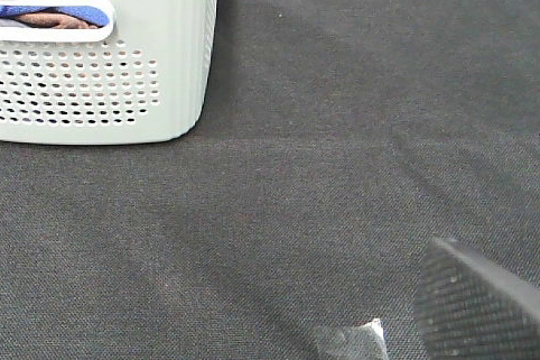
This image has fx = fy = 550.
Is the basket at pixel column 68, row 58 on the gripper's right or left side?
left

How far should I advance the hand so its fingertips are level with the basket at pixel column 68, row 58? (Unit: cm) Number only.
27.7

